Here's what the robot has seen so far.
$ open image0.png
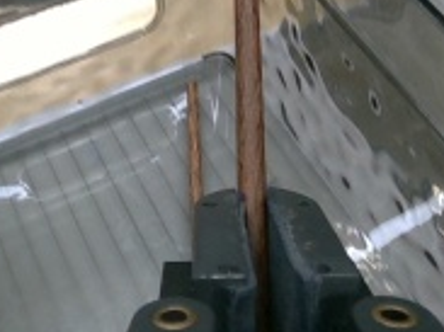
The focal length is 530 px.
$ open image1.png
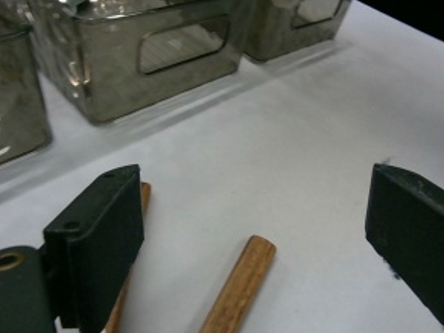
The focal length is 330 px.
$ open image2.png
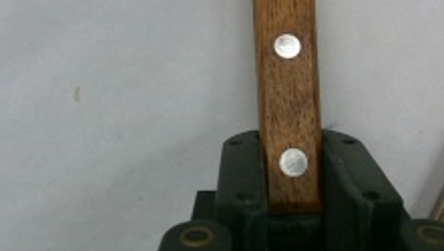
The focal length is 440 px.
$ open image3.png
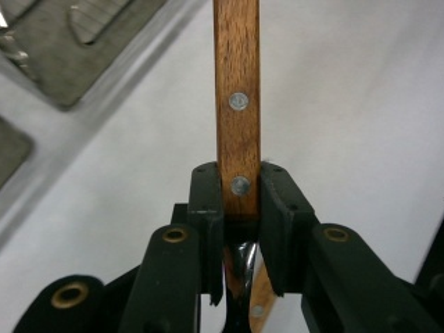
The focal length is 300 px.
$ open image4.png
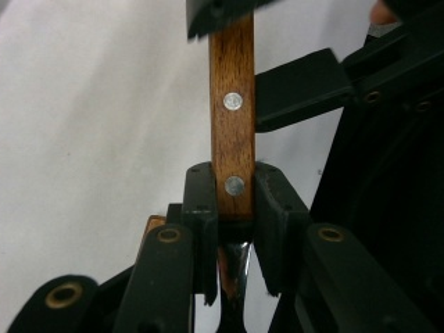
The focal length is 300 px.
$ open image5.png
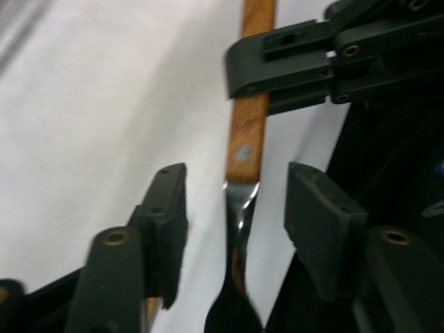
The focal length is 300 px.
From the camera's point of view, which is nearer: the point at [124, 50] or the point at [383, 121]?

the point at [124, 50]

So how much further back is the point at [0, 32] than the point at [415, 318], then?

13.8 centimetres

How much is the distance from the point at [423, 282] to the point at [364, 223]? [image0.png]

3.2 centimetres

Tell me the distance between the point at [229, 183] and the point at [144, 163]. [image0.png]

3.8 centimetres

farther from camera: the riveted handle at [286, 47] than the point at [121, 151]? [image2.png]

no

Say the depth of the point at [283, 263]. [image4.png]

7.3 centimetres

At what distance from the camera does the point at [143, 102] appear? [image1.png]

24.4 centimetres

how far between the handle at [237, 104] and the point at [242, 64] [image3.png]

1.1 centimetres

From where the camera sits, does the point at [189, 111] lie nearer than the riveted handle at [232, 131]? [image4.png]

no

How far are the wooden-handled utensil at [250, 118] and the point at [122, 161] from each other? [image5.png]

9.7 centimetres

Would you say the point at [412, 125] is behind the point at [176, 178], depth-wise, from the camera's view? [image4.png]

yes

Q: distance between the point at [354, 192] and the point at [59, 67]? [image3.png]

19.5 centimetres

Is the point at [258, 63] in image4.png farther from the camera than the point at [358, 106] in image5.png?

no

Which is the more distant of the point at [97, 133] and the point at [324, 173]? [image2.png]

the point at [97, 133]

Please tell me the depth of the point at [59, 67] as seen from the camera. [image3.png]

16.8 centimetres

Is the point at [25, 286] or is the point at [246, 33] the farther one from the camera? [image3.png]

the point at [25, 286]

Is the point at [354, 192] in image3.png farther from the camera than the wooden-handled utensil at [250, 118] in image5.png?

yes

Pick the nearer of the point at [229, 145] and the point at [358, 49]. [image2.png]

the point at [229, 145]

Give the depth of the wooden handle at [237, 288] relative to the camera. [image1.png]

16.2 centimetres

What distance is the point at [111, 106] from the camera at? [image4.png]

17.6 centimetres

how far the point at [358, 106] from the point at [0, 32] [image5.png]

25.2 centimetres

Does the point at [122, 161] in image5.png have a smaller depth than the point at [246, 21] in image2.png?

no

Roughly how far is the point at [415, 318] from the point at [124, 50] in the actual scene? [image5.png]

20.8 centimetres

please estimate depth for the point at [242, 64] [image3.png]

8.2 centimetres

